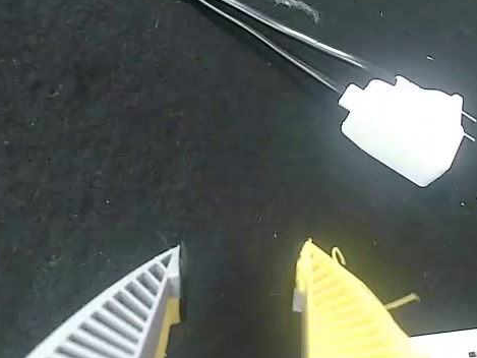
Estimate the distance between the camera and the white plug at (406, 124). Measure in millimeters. Approximately 200 millimetres
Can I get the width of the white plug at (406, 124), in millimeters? Approximately 54 millimetres
